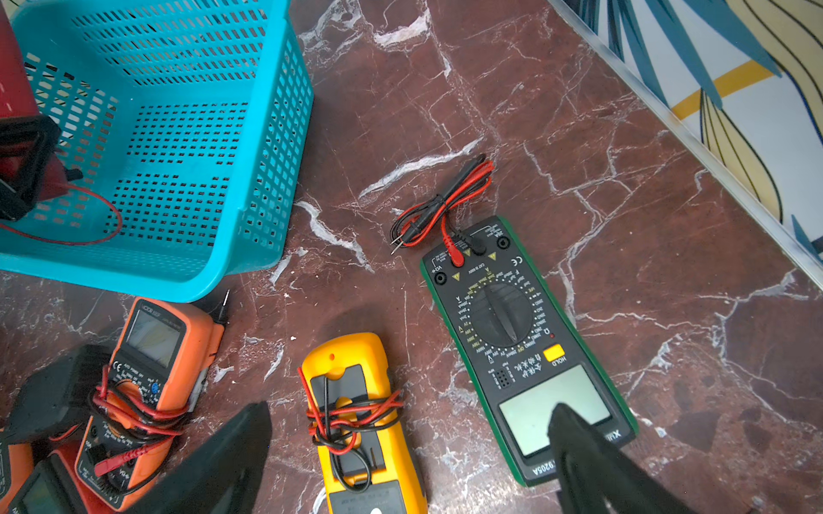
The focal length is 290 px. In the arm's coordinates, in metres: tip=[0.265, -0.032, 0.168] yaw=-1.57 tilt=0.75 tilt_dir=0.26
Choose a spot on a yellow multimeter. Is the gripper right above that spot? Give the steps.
Yellow multimeter: pixel (370, 470)
Where the gripper would land: (449, 366)
Offset right in the picture: about -0.055 m
Offset up in the picture: about -0.063 m
Picture right, in the arm's axes = (cos(yaw), sin(yaw)) = (cos(-1.57), sin(-1.57)) = (0.001, -1.000)
Picture up, in the arm's axes = (-sin(yaw), cos(yaw)) = (1.000, 0.001)
Move = offset right * picture right + offset up * picture up = -0.055 * (0.001, -1.000) + (-0.063) * (1.000, 0.001) = (-0.063, 0.055) m
Target = tip + move = (0.265, -0.032) + (-0.063, 0.055) = (0.202, 0.023) m
Length of the move = sqrt((-0.063)^2 + 0.055^2) = 0.084 m
Lined up (within 0.02 m)? 0.084 >= 0.02, so no
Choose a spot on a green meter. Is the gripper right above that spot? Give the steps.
Green meter: pixel (533, 366)
Where the gripper would land: (449, 366)
Offset right in the picture: about 0.062 m
Offset up in the picture: about 0.005 m
Picture right, in the arm's axes = (cos(yaw), sin(yaw)) = (cos(-1.57), sin(-1.57)) = (0.001, -1.000)
Picture up, in the arm's axes = (-sin(yaw), cos(yaw)) = (1.000, 0.001)
Move = offset right * picture right + offset up * picture up = 0.062 * (0.001, -1.000) + 0.005 * (1.000, 0.001) = (0.005, -0.062) m
Target = tip + move = (0.265, -0.032) + (0.005, -0.062) = (0.270, -0.094) m
Length of the move = sqrt(0.005^2 + (-0.062)^2) = 0.062 m
Lined up (within 0.02 m)? 0.062 >= 0.02, so no
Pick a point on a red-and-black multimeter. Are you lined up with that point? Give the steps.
Red-and-black multimeter: pixel (167, 347)
Where the gripper would land: (449, 366)
Offset right in the picture: about -0.252 m
Offset up in the picture: about 0.011 m
Picture right, in the arm's axes = (cos(yaw), sin(yaw)) = (cos(-1.57), sin(-1.57)) = (0.001, -1.000)
Picture up, in the arm's axes = (-sin(yaw), cos(yaw)) = (1.000, 0.001)
Move = offset right * picture right + offset up * picture up = -0.252 * (0.001, -1.000) + 0.011 * (1.000, 0.001) = (0.011, 0.252) m
Target = tip + move = (0.265, -0.032) + (0.011, 0.252) = (0.276, 0.220) m
Length of the move = sqrt(0.011^2 + 0.252^2) = 0.252 m
Lined up (within 0.02 m)? 0.252 >= 0.02, so no
